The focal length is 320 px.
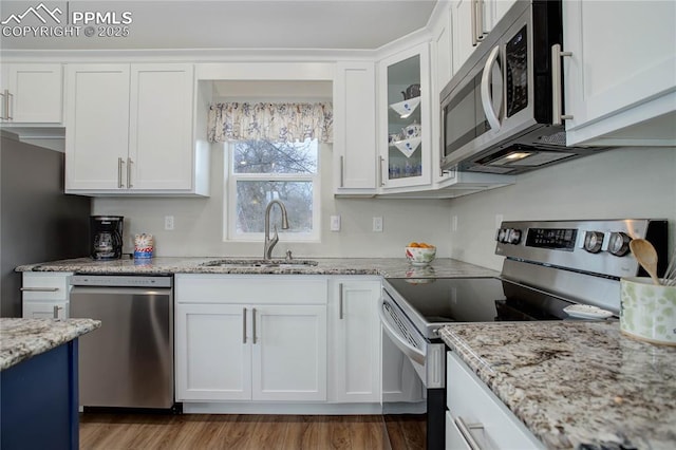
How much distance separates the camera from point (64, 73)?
2.17 metres

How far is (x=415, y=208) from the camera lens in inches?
96.7

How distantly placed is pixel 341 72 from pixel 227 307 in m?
1.65

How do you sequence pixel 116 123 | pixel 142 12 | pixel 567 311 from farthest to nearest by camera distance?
pixel 116 123
pixel 142 12
pixel 567 311

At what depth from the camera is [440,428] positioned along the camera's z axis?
0.83 metres

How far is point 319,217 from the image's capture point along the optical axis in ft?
8.16

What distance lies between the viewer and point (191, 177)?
85.0 inches

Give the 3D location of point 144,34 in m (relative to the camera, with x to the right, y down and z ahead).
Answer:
(-1.20, -1.18, 2.01)

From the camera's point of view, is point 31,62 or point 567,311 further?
point 31,62

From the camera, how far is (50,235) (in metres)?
2.06

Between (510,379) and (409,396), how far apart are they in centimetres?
62

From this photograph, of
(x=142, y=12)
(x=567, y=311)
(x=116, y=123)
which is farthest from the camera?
(x=116, y=123)

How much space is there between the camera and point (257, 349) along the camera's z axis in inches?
73.2

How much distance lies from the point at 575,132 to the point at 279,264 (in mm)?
1722

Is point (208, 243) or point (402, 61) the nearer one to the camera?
point (402, 61)

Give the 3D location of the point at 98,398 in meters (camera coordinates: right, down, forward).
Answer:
(-1.36, 0.99, 1.85)

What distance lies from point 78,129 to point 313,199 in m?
1.63

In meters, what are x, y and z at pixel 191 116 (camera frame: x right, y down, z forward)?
(-0.98, -0.72, 2.16)

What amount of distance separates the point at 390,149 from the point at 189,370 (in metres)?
1.80

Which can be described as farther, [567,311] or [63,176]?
[63,176]

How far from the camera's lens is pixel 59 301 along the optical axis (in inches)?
73.8

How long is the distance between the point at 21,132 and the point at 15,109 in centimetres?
26

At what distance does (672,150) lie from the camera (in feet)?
2.79
